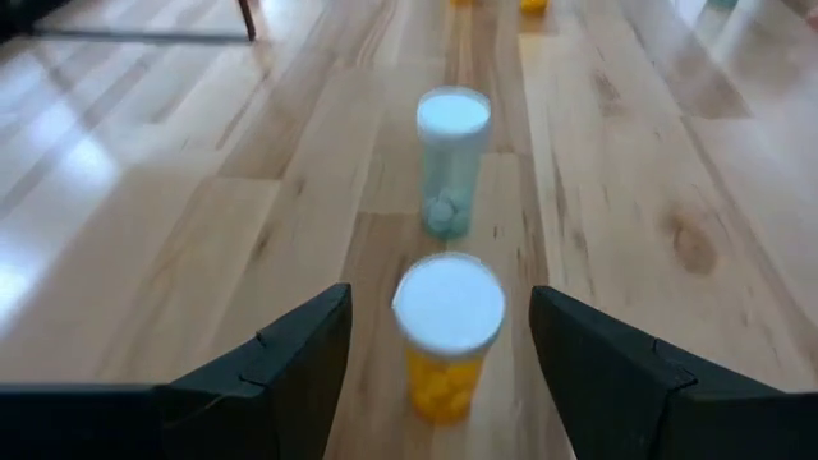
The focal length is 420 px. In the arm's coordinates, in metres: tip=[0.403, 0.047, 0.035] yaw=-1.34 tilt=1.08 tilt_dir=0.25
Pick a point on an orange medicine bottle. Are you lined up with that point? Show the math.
Orange medicine bottle: at (445, 335)
Spot straight below the gripper: (449, 305)
Error right in the picture ≈ -0.002 m
Error up in the picture ≈ -0.012 m
Picture right, in the arm's axes = (cos(yaw), sin(yaw)) = (cos(-1.34), sin(-1.34)) = (0.229, -0.973)
Picture up, in the arm's axes = (-sin(yaw), cos(yaw)) = (0.973, 0.229)
Move = error right × picture right + error up × picture up = -0.002 × (0.229, -0.973) + (-0.012) × (0.973, 0.229) = (-0.012, -0.001) m
New position = tip + move = (0.403, 0.047) + (-0.012, -0.001) = (0.391, 0.046) m
Distance to move = √((-0.012)² + (-0.001)²) = 0.012 m
Lined up (within 0.02 m)? 0.012 < 0.02, so yes
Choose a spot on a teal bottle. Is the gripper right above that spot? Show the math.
Teal bottle: at (450, 162)
Spot straight below the gripper: (449, 305)
Error right in the picture ≈ 0.005 m
Error up in the picture ≈ 0.065 m
Picture right, in the arm's axes = (cos(yaw), sin(yaw)) = (cos(-1.34), sin(-1.34)) = (0.229, -0.973)
Picture up, in the arm's axes = (-sin(yaw), cos(yaw)) = (0.973, 0.229)
Move = error right × picture right + error up × picture up = 0.005 × (0.229, -0.973) + 0.065 × (0.973, 0.229) = (0.064, 0.010) m
New position = tip + move = (0.403, 0.047) + (0.064, 0.010) = (0.467, 0.057) m
Distance to move = √(0.064² + 0.010²) = 0.065 m
Lined up (within 0.02 m)? 0.065 ≥ 0.02, so no
